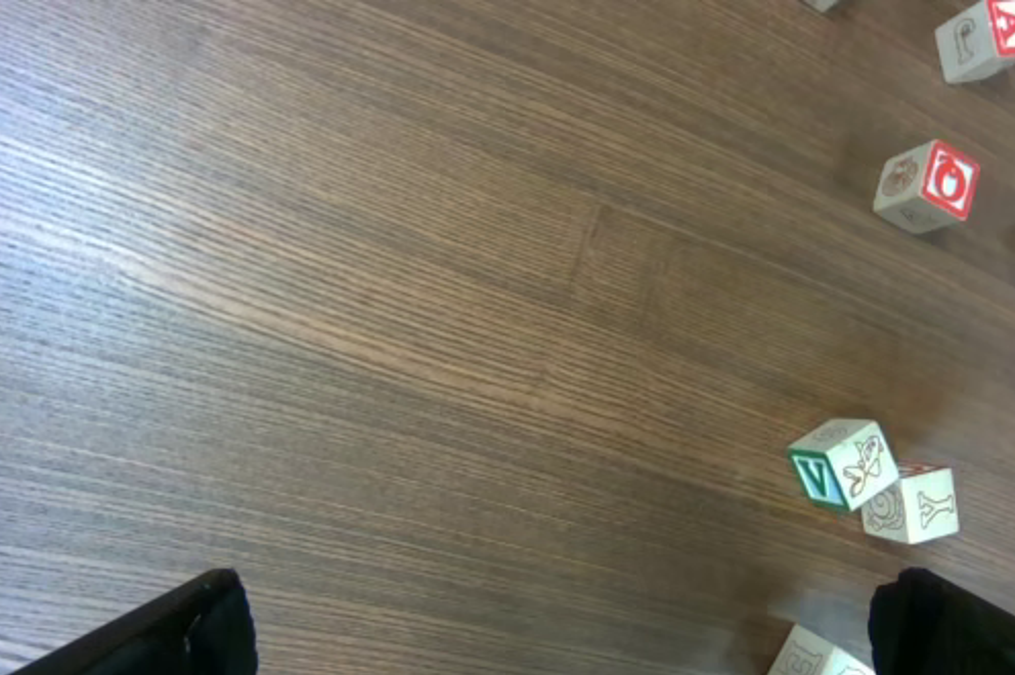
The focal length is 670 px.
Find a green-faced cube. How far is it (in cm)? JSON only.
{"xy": [842, 459], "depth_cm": 28.3}
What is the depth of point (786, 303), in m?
0.313
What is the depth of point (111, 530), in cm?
22.7
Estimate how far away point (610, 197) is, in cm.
28.8
